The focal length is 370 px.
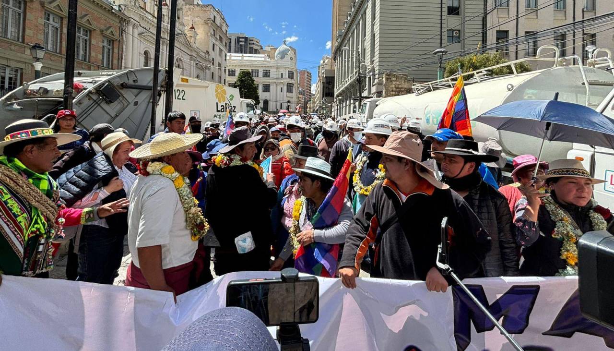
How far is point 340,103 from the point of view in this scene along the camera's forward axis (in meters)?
67.8

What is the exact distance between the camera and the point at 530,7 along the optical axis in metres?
33.6

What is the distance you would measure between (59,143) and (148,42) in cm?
3711

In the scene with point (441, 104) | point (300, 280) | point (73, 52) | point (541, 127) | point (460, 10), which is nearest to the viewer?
point (300, 280)

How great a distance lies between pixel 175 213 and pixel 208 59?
58793 mm

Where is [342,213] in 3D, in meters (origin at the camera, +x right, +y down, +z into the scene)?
(0.30, 0.32, 3.07)

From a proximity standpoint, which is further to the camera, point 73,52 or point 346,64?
point 346,64

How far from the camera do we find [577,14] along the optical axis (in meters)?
33.0

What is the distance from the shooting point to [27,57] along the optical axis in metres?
23.1

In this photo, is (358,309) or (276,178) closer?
(358,309)

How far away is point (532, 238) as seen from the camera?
263 centimetres

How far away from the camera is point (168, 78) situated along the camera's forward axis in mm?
12984

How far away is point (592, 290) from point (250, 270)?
8.65 feet

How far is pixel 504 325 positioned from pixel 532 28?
39943mm

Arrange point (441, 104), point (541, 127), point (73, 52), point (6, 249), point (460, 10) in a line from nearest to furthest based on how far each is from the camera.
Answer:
point (6, 249) → point (541, 127) → point (73, 52) → point (441, 104) → point (460, 10)

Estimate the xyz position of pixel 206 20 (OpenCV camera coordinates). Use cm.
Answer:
(-1603, -2452, 5831)

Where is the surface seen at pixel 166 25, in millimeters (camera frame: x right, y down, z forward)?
(-15516, -16604, 40625)

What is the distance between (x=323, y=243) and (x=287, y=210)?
2.02 feet

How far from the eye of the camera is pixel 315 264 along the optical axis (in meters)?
3.02

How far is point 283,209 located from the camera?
359cm

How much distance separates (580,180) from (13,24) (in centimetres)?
2953

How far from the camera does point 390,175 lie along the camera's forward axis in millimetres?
2400
